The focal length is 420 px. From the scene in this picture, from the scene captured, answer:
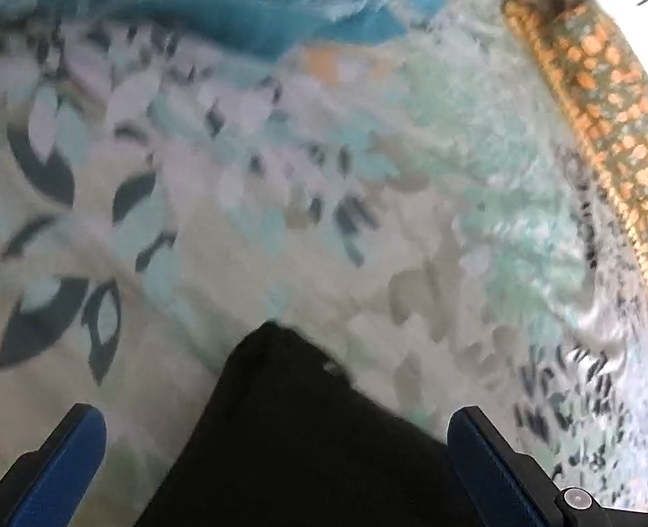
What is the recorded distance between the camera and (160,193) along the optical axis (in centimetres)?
22.4

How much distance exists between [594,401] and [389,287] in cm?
46.4

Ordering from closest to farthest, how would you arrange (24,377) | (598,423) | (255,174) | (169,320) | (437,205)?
1. (24,377)
2. (169,320)
3. (255,174)
4. (437,205)
5. (598,423)

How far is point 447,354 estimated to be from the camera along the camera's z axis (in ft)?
1.097

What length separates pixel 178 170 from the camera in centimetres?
23.6

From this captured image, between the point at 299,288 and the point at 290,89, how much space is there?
0.551ft

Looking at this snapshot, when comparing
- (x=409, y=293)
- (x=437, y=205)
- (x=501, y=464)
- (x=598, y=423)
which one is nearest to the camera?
(x=501, y=464)

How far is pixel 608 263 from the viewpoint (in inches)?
29.38

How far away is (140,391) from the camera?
182mm

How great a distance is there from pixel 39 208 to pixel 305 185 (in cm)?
18.0

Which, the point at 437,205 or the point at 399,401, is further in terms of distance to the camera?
the point at 437,205

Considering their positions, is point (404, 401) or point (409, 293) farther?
point (409, 293)

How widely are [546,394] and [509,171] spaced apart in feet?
0.966

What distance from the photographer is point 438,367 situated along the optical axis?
1.055ft

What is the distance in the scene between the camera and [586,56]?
757mm

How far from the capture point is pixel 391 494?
0.231 metres

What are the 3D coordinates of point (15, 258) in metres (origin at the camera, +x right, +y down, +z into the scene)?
(-0.146, -0.005, 0.162)

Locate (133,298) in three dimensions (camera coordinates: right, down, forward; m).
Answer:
(-0.095, 0.017, 0.195)

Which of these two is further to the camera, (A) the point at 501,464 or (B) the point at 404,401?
(B) the point at 404,401

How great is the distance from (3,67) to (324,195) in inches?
9.46

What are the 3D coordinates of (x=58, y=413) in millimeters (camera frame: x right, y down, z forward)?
(-117, 67, 152)

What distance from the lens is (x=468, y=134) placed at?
49.1cm

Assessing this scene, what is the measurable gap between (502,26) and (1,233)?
1.133 m
